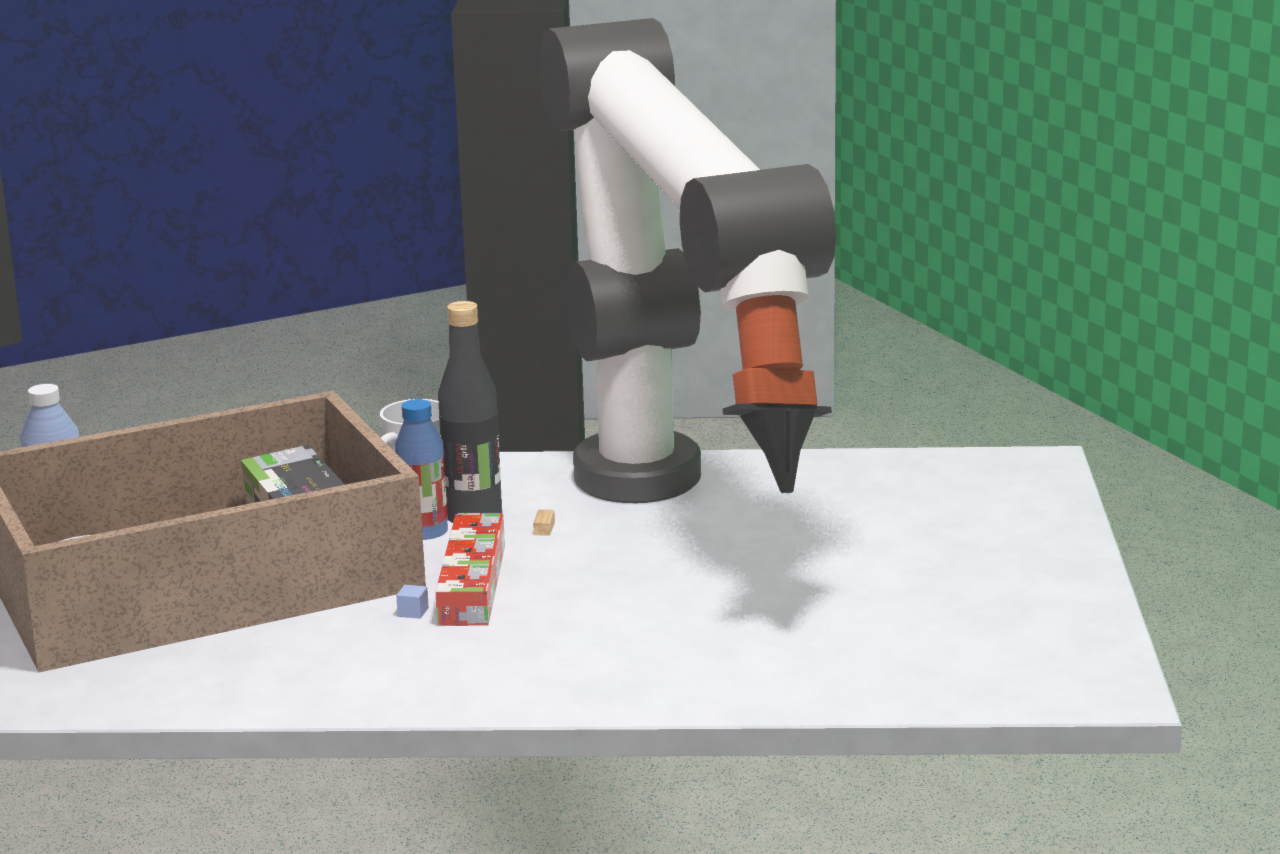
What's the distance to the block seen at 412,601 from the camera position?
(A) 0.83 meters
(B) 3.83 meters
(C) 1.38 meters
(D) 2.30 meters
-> (D) 2.30 meters
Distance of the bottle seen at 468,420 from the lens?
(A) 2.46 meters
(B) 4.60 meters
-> (A) 2.46 meters
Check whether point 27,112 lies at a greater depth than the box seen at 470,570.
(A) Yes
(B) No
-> (A) Yes
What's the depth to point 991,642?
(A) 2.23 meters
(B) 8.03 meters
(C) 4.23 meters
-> (A) 2.23 meters
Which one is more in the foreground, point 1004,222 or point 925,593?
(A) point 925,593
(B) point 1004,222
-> (A) point 925,593
